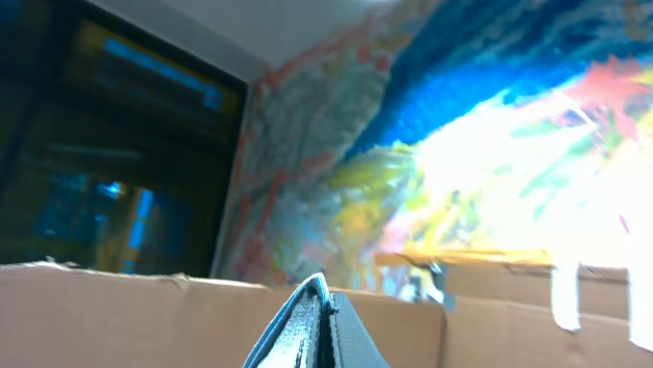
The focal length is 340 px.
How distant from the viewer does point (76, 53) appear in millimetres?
1964

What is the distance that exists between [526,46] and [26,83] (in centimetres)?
240.0

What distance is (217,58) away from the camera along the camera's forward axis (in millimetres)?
2313

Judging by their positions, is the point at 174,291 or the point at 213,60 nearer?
the point at 174,291

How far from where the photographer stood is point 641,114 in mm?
811

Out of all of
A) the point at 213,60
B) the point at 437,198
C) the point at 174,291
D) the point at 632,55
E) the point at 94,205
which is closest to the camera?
the point at 174,291

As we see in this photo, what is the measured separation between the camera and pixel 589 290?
2.568 ft

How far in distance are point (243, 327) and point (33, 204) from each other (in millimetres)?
1956

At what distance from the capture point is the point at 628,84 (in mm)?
847

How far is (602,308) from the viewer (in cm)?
75.4

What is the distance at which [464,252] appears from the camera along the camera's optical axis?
1.027 metres

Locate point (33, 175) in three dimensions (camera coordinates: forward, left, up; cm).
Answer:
(183.1, 160.2, 4.8)

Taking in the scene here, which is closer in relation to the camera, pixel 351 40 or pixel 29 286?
pixel 29 286

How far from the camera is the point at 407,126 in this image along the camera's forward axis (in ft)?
4.406

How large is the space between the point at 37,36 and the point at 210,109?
0.991 m

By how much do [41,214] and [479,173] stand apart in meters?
2.206

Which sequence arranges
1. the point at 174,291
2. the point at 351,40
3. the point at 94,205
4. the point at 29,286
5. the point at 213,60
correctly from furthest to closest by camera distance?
the point at 213,60, the point at 94,205, the point at 351,40, the point at 174,291, the point at 29,286

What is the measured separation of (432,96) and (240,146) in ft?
5.215

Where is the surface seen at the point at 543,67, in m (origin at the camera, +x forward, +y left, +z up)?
(1.012, -0.658, 0.354)

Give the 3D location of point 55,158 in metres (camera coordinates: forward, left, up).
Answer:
(1.889, 1.530, 0.144)

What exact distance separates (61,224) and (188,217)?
68.9 cm

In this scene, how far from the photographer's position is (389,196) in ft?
4.315

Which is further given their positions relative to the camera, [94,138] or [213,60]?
[213,60]
